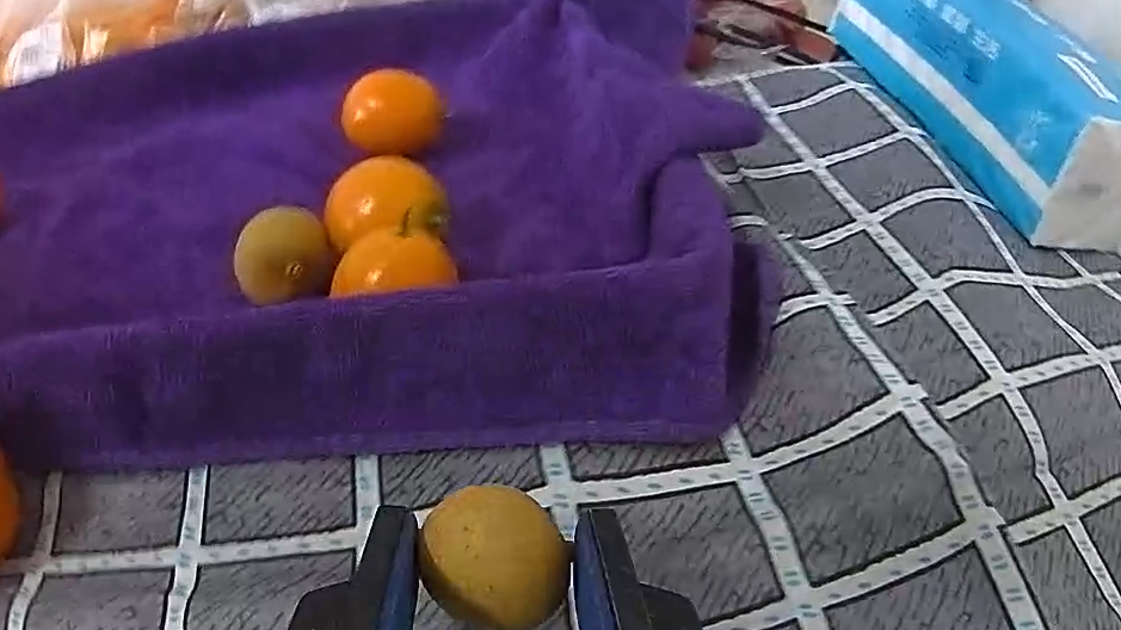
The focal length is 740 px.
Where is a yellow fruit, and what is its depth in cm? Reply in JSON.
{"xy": [492, 559], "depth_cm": 10.9}
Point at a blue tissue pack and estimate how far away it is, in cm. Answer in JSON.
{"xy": [1003, 91], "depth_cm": 19.8}
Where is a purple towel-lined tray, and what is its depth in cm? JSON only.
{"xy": [197, 365], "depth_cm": 15.2}
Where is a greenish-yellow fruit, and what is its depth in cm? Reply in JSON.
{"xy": [283, 252], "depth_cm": 19.0}
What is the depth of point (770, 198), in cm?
23.5
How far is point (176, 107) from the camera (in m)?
0.30
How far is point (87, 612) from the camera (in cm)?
13.6
